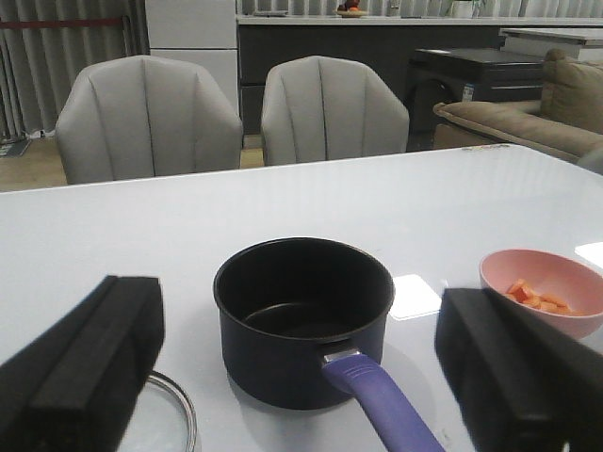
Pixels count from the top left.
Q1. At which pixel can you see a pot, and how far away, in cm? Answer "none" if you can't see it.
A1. 303,315, 52.1 cm

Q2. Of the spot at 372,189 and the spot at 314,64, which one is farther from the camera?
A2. The spot at 314,64, I'd say.

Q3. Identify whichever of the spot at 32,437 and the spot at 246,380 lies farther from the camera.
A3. Farther: the spot at 246,380

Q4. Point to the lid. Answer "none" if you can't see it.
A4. 174,418

